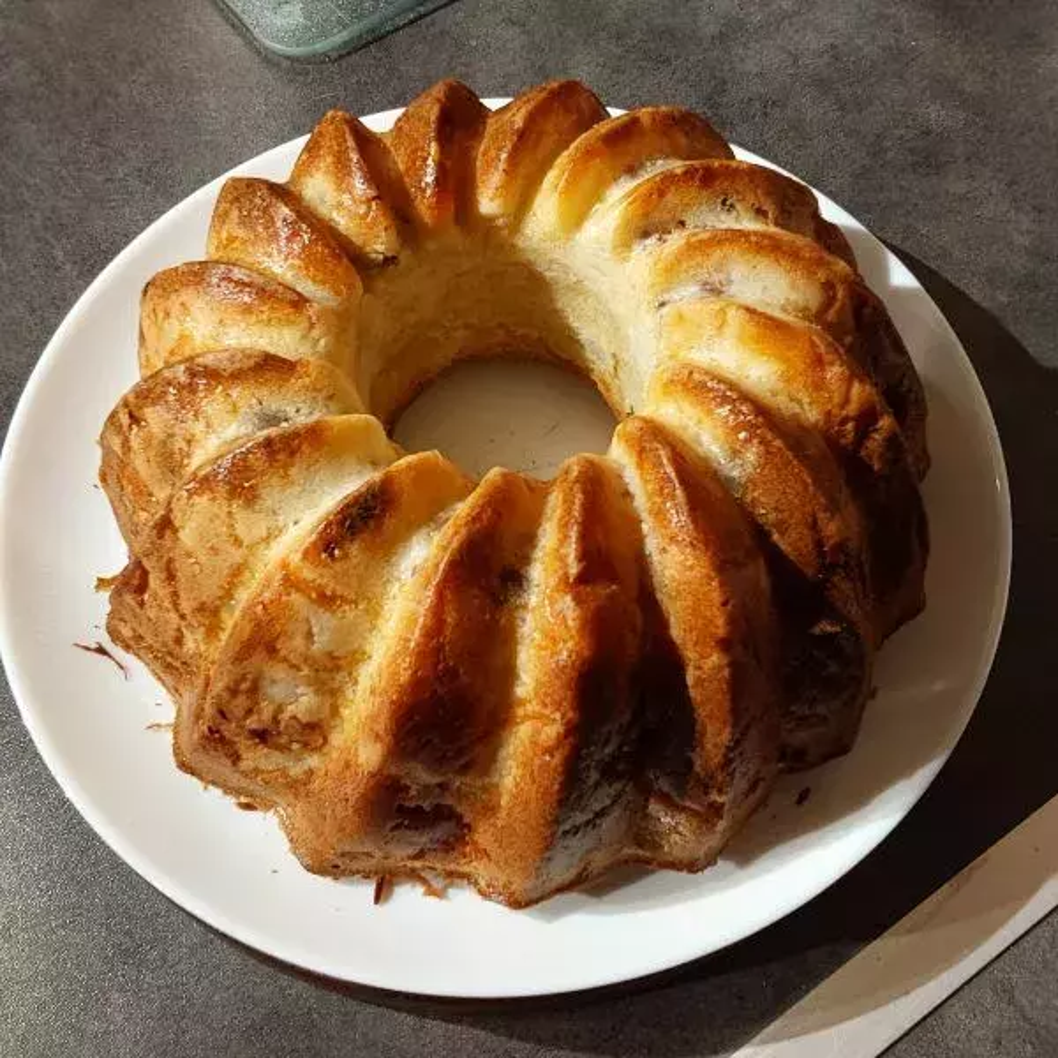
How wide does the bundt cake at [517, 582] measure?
about 230 mm

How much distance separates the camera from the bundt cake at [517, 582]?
about 469 mm

